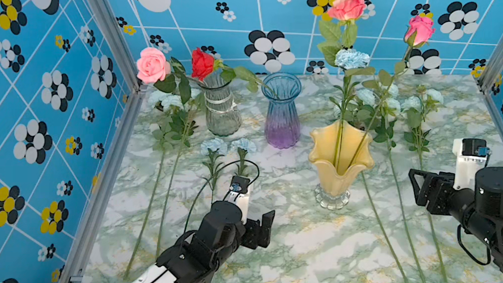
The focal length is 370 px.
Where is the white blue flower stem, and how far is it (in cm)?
(391, 248), 87.6 cm
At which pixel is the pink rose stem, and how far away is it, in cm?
(152, 67), 68.0 cm
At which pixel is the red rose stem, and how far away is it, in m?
(203, 63), 0.847 m
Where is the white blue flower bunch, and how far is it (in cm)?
(395, 172), 100.3 cm
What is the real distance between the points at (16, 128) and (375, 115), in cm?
89.2
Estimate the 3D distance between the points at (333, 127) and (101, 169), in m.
0.70
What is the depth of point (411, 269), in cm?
84.6
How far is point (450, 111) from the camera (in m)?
1.15
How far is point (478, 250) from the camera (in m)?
0.87
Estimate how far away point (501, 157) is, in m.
1.03
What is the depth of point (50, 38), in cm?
83.7
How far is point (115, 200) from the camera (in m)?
0.97
